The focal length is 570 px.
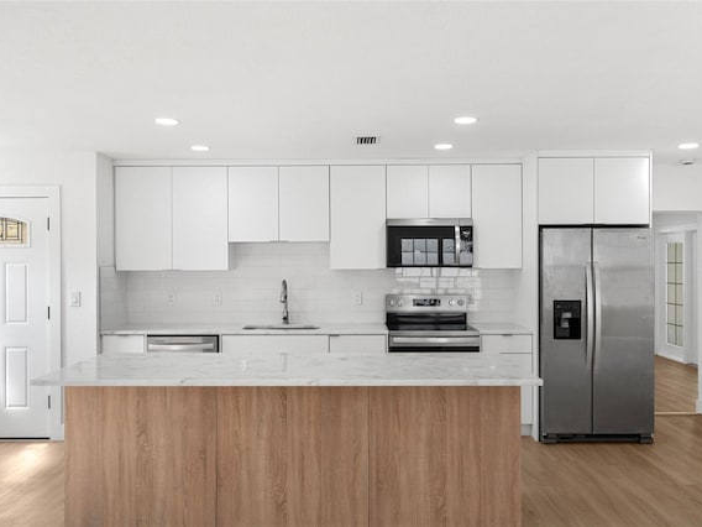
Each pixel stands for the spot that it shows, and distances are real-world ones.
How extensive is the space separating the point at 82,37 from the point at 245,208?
2.90 m

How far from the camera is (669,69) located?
9.05 ft

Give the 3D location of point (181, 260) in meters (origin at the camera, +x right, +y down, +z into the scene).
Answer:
(-1.54, -0.03, 5.21)

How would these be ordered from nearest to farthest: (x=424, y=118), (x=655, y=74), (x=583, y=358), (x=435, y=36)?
(x=435, y=36) < (x=655, y=74) < (x=424, y=118) < (x=583, y=358)

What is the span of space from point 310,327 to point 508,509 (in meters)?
2.59

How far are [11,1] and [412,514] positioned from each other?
2867 mm

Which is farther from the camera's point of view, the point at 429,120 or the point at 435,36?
the point at 429,120

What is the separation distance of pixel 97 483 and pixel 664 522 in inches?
125

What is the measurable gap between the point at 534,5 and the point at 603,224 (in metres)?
3.23

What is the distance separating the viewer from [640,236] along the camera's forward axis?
475cm

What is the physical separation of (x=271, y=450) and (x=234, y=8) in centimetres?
211

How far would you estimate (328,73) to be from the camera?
2.80m

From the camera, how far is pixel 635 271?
15.6 ft

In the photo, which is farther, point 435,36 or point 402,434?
point 402,434

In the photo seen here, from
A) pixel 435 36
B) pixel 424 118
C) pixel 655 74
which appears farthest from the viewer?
pixel 424 118

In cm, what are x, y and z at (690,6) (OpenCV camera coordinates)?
(123, -93, 209)

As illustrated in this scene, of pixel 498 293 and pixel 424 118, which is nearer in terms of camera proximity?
pixel 424 118

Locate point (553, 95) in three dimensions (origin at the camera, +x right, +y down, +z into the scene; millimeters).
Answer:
(1124, -932, 3195)

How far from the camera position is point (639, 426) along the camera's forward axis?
15.6ft

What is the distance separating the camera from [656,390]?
6.77 m

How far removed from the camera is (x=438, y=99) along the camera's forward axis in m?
3.26

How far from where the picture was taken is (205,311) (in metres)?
5.59

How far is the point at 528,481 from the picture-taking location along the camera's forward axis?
3.94 meters
